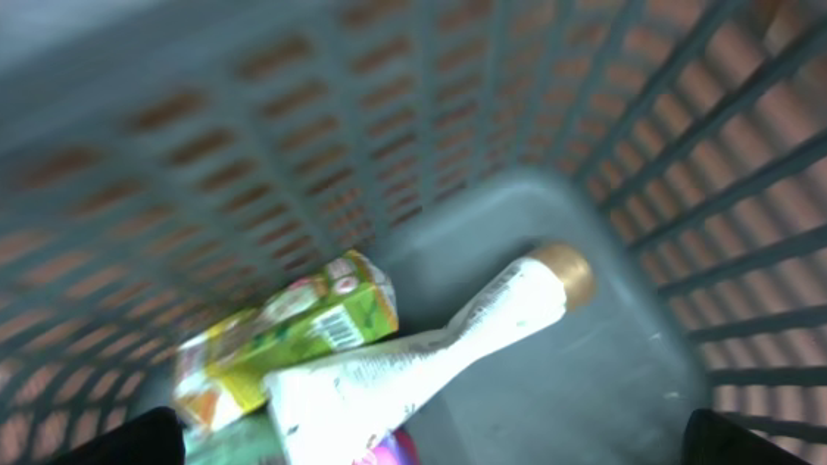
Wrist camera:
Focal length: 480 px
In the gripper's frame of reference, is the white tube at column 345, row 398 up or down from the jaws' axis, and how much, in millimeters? In the end effector's frame, the vertical correction needed to align with the white tube at column 345, row 398 is 110 millimeters down.
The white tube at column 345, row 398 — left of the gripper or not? yes
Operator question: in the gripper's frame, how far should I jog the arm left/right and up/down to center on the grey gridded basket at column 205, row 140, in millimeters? The gripper should go 74 millimeters to the left and 40 millimeters up.
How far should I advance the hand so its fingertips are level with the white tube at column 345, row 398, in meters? I'd say 0.135 meters.
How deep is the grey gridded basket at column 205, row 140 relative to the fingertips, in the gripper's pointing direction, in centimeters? 9.3 centimeters forward.
